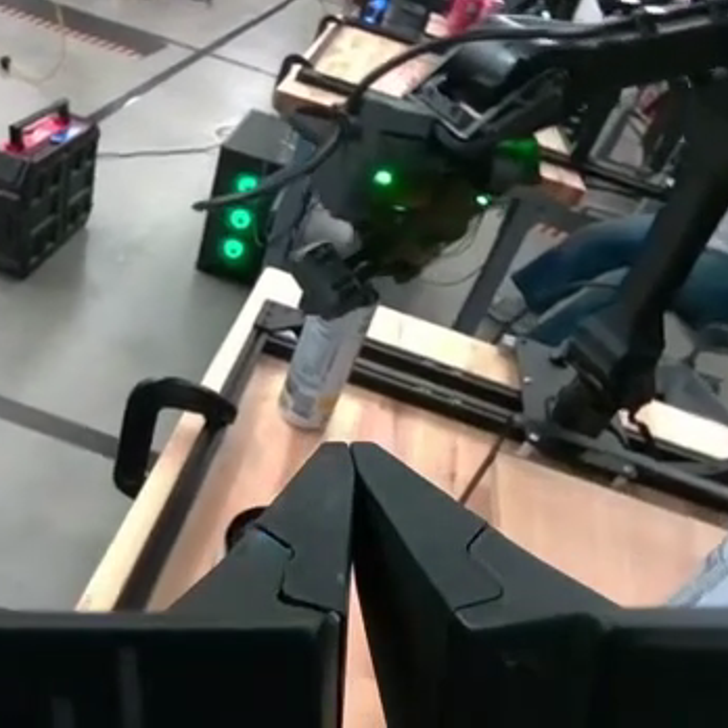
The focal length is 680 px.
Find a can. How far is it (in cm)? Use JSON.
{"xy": [331, 342], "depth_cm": 61.4}
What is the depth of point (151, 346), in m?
2.05
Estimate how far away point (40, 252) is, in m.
2.18
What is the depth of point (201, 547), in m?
0.54
